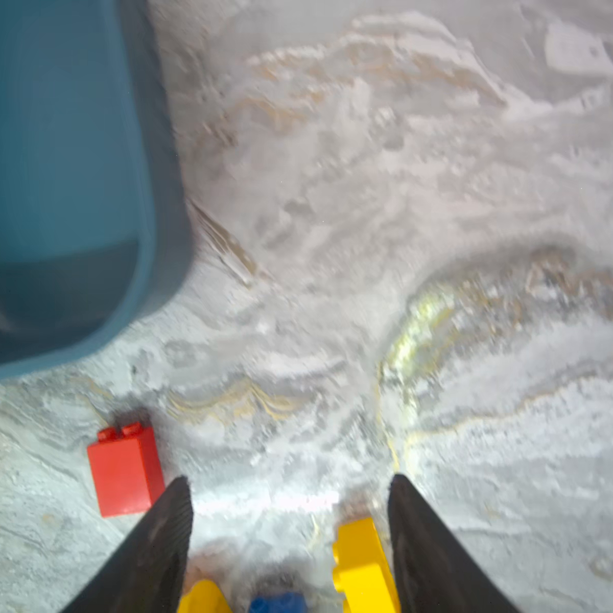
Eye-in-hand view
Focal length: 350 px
1. For an observer opposite the camera and looking at it, does the red plastic brick at [125, 467] appear to the right of the yellow brick at [360, 575]?
A: no
B: yes
B
2. Which is horizontally closer to the right edge of the image, the yellow brick at [360, 575] or the red plastic brick at [125, 467]?
A: the red plastic brick
B: the yellow brick
B
3. If y counts upward from the bottom of the image, does min(y of the red plastic brick at [125, 467], y of the yellow brick at [360, 575]) equal the y of the red plastic brick at [125, 467]?
A: yes
B: no
B
